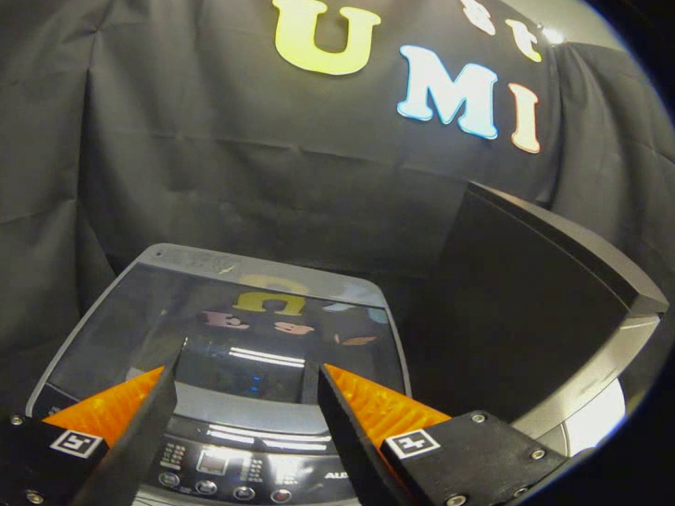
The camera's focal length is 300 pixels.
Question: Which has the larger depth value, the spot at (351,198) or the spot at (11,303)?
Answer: The spot at (351,198).

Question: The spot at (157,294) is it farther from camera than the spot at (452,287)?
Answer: No.

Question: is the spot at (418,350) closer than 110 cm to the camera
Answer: Yes.

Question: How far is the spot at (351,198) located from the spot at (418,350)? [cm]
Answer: About 56.2 cm.

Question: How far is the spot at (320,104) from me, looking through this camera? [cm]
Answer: About 74.3 cm.

